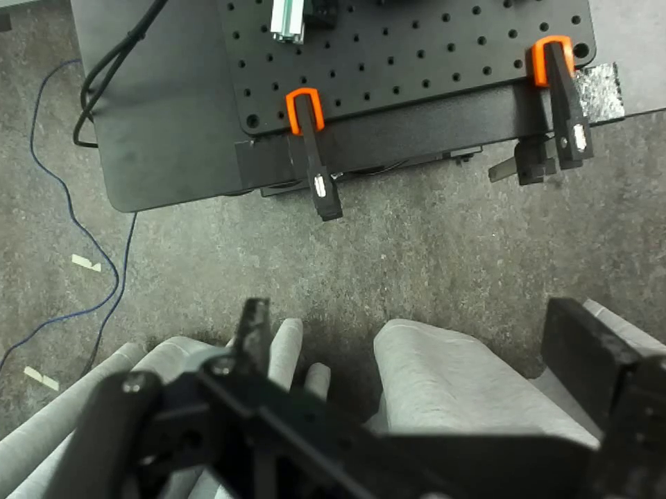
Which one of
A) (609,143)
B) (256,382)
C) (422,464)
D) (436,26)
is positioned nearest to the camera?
(422,464)

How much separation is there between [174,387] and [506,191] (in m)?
1.47

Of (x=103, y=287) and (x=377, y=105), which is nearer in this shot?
(x=377, y=105)

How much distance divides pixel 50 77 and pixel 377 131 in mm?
1519

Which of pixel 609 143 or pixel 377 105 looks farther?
pixel 609 143

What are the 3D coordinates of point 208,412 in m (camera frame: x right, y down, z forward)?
(-0.027, 0.036, 0.110)

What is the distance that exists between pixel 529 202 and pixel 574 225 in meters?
0.14

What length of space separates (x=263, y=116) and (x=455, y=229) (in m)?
1.12

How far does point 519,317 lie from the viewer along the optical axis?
149.1 cm

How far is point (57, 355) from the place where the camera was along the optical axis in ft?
5.37

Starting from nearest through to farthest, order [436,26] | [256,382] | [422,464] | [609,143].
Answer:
[422,464]
[256,382]
[436,26]
[609,143]

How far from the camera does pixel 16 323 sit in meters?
1.64

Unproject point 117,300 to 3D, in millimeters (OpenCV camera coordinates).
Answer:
(-693, 164, 1602)

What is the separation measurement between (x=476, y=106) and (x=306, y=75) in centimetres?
15.0

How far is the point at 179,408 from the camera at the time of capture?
0.11 meters

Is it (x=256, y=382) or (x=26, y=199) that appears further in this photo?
(x=26, y=199)

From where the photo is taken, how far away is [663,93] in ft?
1.46

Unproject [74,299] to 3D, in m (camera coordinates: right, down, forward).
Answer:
(-0.843, 0.162, 1.617)

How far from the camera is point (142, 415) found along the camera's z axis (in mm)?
98

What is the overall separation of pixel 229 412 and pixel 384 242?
141.9cm

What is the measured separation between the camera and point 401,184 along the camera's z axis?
4.909ft

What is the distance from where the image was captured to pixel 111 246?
62.66 inches

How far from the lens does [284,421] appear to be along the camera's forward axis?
0.294 ft
